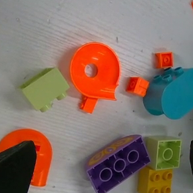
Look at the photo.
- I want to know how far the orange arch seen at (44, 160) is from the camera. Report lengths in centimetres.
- 22.7 centimetres
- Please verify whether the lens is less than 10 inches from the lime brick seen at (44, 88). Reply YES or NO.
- YES
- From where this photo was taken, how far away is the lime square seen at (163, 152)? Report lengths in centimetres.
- 26.0 centimetres
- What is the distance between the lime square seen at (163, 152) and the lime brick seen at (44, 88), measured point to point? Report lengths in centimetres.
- 13.8 centimetres
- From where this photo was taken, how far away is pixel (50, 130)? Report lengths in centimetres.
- 23.5 centimetres
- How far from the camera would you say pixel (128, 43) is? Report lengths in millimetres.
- 260 millimetres
